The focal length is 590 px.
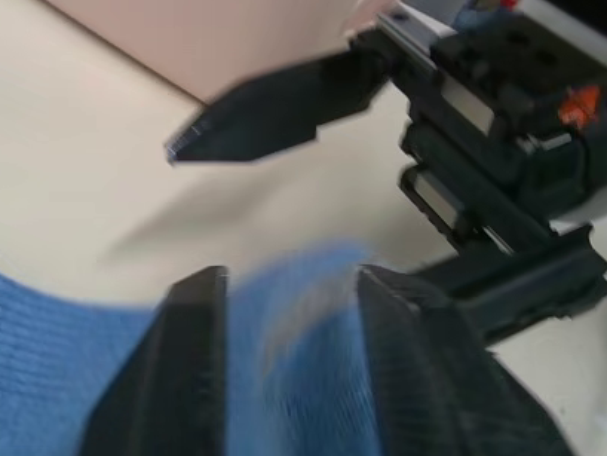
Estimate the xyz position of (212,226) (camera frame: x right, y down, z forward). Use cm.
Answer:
(-3.6, -0.1, 23.2)

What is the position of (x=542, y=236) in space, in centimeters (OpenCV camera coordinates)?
(6.0, 0.2, 15.5)

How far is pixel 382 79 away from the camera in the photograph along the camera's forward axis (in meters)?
0.191

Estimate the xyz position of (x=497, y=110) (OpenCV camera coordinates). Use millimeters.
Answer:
(48, -29, 149)

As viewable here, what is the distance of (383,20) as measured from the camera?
0.183 m

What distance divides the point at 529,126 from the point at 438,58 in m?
0.033

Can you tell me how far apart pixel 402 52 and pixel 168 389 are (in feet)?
0.453

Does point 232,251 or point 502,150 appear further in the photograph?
point 232,251

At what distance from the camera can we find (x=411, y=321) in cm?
7.8

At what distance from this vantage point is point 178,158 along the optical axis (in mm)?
169

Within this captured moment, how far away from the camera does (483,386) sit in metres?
0.069

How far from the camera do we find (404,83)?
180 mm

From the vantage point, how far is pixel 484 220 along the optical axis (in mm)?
163

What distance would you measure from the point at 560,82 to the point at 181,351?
12.2 centimetres

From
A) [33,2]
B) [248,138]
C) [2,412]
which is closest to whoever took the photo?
[2,412]

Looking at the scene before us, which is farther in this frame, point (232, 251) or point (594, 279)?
point (232, 251)

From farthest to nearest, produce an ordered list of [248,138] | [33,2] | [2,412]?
[33,2], [248,138], [2,412]

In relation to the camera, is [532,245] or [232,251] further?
[232,251]

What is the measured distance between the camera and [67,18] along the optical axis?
31.7 cm

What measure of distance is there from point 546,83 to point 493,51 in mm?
17

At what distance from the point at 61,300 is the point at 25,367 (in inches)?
0.73

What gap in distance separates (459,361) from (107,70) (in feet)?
0.887

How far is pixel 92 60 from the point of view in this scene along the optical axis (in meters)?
0.295
